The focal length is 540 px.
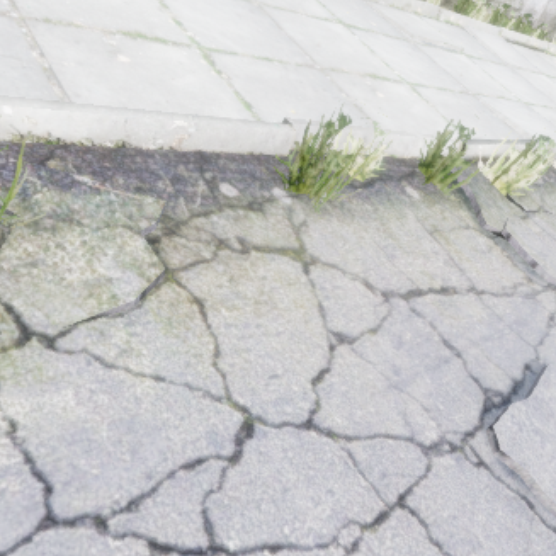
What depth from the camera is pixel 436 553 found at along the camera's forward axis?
5.05 feet

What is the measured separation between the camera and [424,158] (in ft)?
11.8

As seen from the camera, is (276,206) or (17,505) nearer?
(17,505)

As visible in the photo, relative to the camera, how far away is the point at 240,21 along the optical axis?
4112 millimetres

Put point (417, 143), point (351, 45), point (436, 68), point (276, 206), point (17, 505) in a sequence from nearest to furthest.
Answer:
1. point (17, 505)
2. point (276, 206)
3. point (417, 143)
4. point (351, 45)
5. point (436, 68)

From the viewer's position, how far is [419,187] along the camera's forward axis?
3252 millimetres

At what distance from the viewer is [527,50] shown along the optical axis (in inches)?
331

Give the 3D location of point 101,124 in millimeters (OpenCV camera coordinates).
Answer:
(-696, -615, 2297)

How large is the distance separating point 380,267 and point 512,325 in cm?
73

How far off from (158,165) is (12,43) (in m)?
0.97

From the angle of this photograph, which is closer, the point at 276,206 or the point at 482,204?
the point at 276,206

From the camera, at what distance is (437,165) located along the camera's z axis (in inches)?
130

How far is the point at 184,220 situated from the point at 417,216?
54.4 inches

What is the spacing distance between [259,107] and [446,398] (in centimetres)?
201

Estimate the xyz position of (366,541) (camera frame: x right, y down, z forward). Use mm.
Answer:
(254, 741, 1494)

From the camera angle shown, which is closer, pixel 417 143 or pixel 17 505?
pixel 17 505

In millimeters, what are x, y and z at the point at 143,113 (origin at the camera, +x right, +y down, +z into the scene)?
(-554, -700, 2405)

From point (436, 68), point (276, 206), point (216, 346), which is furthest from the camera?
point (436, 68)

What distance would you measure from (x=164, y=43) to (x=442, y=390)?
2.57 meters

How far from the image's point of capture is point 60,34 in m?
2.93

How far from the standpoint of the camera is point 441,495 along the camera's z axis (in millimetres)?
1690

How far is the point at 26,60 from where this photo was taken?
8.64ft

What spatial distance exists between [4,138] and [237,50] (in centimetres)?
197
